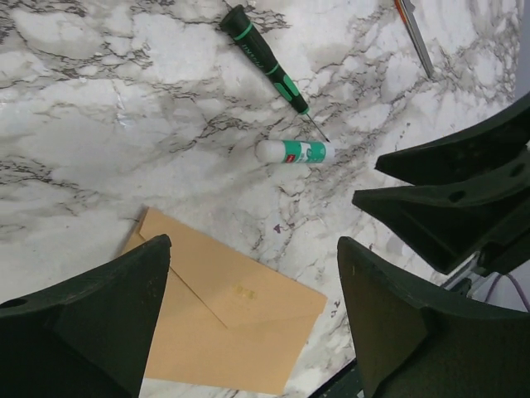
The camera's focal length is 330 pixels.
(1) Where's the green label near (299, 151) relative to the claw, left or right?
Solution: right
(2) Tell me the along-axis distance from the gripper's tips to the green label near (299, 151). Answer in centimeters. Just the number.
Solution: 12.3
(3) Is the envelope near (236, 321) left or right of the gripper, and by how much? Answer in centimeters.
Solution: left by 2.0
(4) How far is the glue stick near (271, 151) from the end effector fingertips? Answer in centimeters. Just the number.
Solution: 11.9
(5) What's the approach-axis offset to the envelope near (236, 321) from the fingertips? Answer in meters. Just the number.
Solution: 0.019
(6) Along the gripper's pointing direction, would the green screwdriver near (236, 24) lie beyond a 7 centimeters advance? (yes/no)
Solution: yes
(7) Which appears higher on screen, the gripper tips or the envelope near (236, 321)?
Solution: the gripper tips
